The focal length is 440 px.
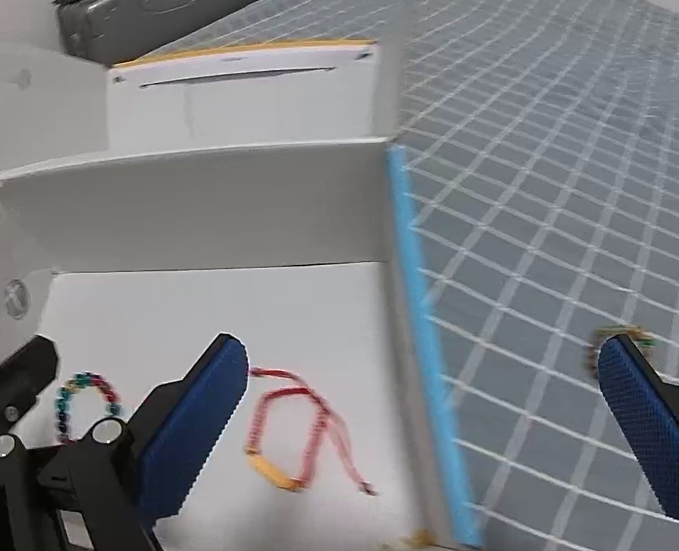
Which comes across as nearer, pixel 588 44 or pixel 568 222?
pixel 568 222

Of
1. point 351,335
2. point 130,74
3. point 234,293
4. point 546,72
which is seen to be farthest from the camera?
point 546,72

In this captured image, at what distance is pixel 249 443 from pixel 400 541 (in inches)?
4.53

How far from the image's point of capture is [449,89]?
1.827ft

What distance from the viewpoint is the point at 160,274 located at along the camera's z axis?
364 millimetres

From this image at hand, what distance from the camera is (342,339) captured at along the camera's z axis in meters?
0.32

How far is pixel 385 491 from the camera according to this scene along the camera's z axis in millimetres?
252

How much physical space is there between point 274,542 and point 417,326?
0.17m

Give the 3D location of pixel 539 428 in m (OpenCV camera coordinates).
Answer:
(0.128, 0.107, 0.260)

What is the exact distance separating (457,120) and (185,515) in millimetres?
503

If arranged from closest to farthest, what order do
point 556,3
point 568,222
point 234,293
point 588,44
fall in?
point 234,293
point 568,222
point 588,44
point 556,3

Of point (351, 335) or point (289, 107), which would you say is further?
point (289, 107)

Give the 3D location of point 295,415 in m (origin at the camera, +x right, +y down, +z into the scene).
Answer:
(-0.033, 0.095, 0.287)

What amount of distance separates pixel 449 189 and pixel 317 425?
0.26m

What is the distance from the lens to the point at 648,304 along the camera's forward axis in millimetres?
308

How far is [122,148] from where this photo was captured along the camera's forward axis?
0.49m

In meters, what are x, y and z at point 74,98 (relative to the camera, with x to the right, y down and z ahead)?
(-0.309, -0.180, 0.396)

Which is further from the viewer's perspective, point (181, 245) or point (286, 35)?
point (286, 35)

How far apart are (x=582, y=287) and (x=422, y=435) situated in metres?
0.21

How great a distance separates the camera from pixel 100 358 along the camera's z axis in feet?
1.04

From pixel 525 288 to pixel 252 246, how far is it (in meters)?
0.22

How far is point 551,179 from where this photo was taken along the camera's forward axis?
1.386 feet

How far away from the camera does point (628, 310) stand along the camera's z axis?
0.31m
